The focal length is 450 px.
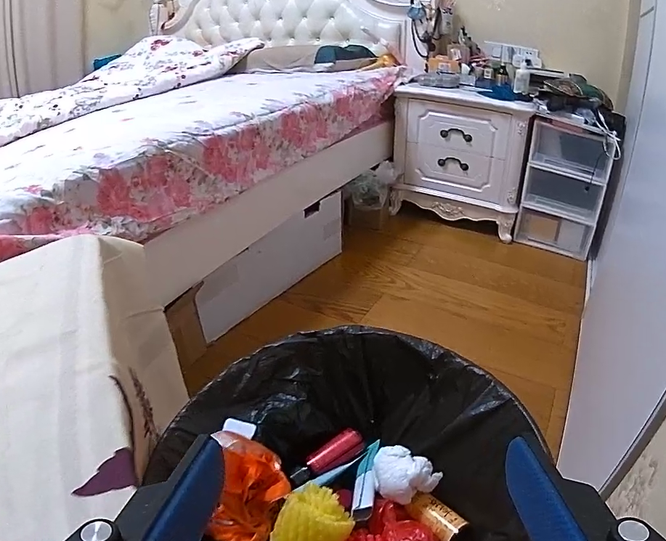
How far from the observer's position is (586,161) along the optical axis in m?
1.44

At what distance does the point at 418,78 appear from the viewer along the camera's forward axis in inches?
67.28

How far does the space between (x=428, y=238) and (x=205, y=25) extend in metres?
1.87

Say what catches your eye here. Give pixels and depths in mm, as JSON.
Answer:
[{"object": "wooden floor", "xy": [439, 294], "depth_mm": 1404}, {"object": "bin", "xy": [293, 381], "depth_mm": 362}]

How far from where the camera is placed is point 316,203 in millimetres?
1428

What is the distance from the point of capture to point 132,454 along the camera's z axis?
193mm

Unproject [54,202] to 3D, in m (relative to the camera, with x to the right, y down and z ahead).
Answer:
(-0.474, -0.130, 0.654)

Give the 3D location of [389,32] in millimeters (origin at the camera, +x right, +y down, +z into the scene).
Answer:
(239, -1114, 1863)

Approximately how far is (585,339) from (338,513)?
106.9cm

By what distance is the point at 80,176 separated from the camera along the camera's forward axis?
0.69m

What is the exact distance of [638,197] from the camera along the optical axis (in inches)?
31.38

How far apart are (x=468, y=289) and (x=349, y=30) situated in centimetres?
138.7

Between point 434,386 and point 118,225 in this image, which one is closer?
point 434,386

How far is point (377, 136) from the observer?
165.9cm

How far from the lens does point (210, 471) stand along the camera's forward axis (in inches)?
3.76

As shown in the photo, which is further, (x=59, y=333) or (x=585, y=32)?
(x=585, y=32)

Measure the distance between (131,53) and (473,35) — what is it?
6.052 ft
